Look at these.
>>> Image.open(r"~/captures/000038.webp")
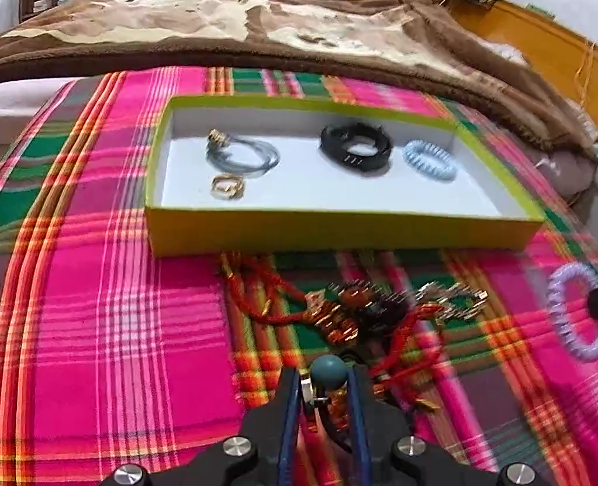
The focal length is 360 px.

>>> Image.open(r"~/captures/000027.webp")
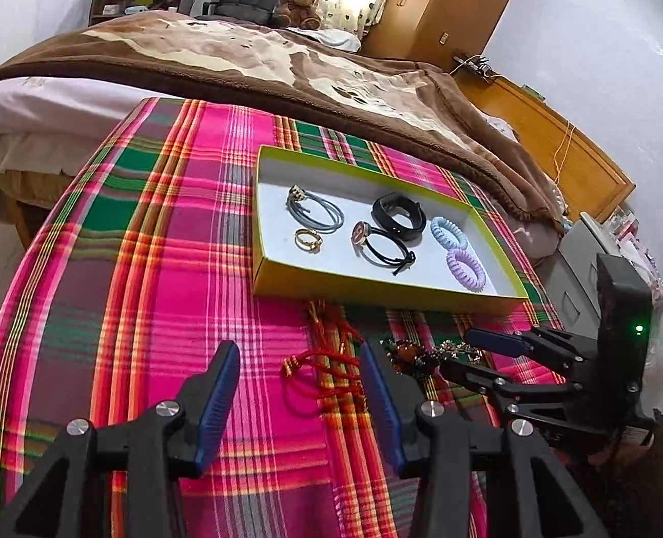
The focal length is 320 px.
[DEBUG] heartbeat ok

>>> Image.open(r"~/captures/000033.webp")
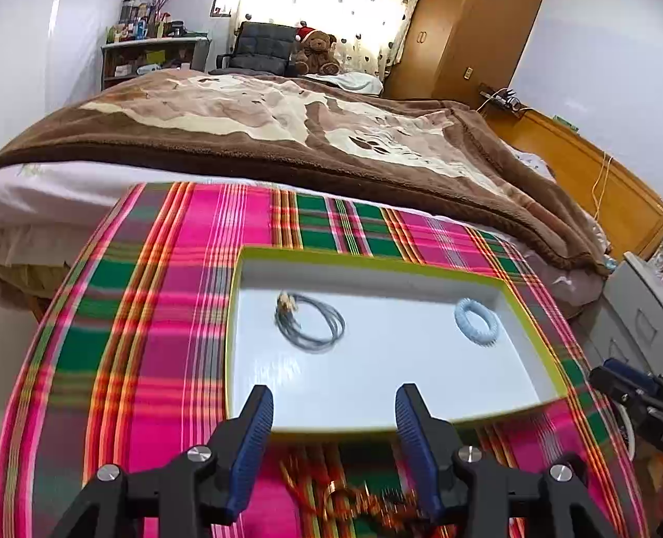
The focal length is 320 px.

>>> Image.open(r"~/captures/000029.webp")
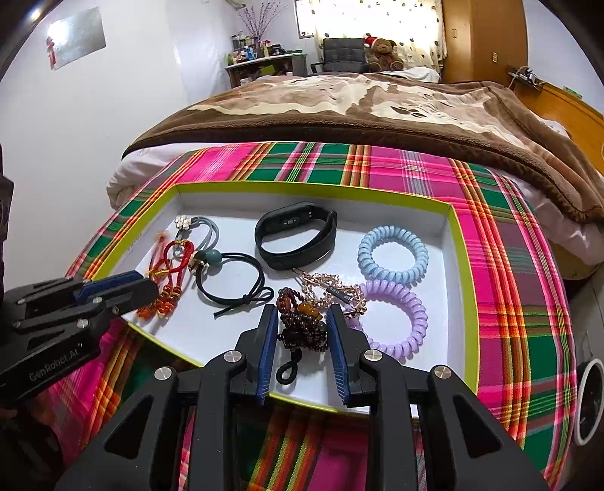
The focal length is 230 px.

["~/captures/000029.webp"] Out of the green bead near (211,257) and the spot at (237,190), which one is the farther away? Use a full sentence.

As for the green bead near (211,257) and the spot at (237,190), the farther away is the spot at (237,190).

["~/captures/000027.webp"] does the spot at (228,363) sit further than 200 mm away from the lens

No

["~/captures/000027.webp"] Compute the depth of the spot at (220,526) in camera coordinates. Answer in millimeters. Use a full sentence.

Looking through the camera, the spot at (220,526) is about 104 mm away.

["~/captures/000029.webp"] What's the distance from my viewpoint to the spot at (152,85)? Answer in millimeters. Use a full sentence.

The camera sees the spot at (152,85) at a depth of 1071 mm.

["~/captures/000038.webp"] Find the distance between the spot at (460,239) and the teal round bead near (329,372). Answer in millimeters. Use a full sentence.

A straight line from the spot at (460,239) to the teal round bead near (329,372) would be 157 mm long.

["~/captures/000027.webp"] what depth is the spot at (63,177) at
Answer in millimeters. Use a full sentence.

The distance between the lens and the spot at (63,177) is 389 mm.

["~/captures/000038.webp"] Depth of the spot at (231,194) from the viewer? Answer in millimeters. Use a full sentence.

The z-distance from the camera to the spot at (231,194) is 227 mm.

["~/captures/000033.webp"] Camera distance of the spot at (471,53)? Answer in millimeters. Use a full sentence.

The spot at (471,53) lies at roughly 1565 mm from the camera.

